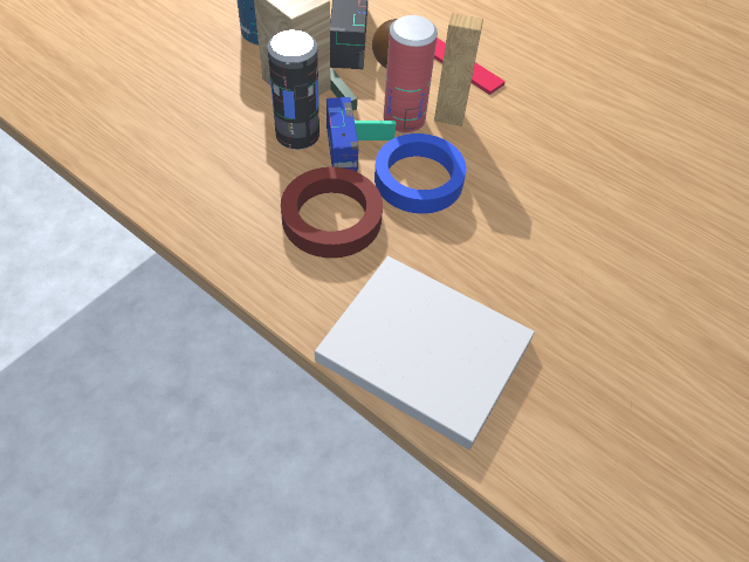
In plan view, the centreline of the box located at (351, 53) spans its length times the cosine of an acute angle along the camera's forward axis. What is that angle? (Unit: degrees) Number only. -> 2
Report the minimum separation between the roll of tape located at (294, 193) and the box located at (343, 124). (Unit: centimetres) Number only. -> 0.5
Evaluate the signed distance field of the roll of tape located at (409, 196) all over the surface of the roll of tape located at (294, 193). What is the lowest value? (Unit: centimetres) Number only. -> 1.0
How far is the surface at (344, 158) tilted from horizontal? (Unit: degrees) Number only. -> 90
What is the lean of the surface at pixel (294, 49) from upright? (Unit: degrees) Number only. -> 90
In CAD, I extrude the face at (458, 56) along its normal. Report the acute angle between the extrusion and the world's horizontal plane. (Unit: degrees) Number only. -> 0
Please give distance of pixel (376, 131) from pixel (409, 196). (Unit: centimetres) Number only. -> 11.6
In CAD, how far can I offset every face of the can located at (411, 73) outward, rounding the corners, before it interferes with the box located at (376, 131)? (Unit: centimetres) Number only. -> 0.7
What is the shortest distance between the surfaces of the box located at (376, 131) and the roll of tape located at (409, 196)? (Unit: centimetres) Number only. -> 1.6
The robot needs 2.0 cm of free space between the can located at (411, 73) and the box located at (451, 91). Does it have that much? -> nope
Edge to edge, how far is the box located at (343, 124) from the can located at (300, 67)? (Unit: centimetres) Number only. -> 1.0
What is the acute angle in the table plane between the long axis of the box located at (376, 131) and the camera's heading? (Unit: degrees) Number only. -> 84
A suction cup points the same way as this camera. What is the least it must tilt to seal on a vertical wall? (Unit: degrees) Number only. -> 55
